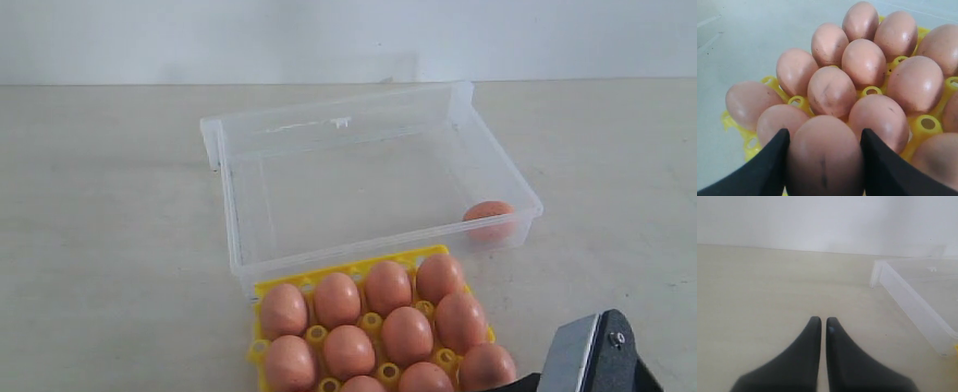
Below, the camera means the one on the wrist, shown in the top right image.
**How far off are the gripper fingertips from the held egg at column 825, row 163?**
38 mm

